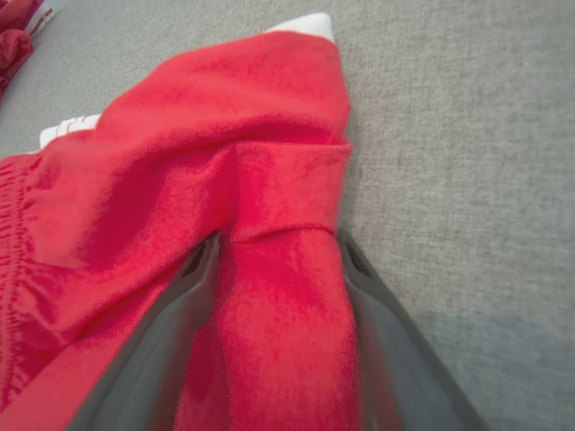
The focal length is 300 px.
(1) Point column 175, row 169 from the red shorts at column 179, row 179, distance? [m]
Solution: 0.005 m
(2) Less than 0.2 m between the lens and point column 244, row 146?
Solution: yes
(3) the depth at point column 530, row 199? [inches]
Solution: 3.1 in
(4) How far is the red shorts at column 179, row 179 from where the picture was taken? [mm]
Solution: 98 mm
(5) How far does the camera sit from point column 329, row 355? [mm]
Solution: 77 mm
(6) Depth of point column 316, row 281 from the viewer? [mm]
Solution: 84 mm
